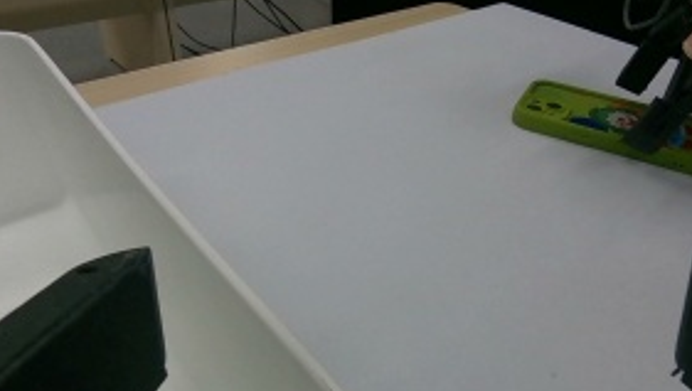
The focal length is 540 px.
Ranking point (x=552, y=229) and the case near (x=597, y=119) by depth, the farther comes out as the case near (x=597, y=119).
Point (x=552, y=229) and the case near (x=597, y=119) are 0.142 metres apart.
Measured from the camera, point (x=407, y=222) is 0.311 metres away.
Depth-wise, of point (x=80, y=220) and point (x=257, y=146), the nearer is point (x=80, y=220).
Point (x=264, y=116) lies at roughly 0.410 metres from the camera.
Of the pair point (x=121, y=190) and point (x=680, y=102), the one farther out is point (x=680, y=102).
The straight-line distance between point (x=680, y=102) and point (x=264, y=116) is 0.281 metres.
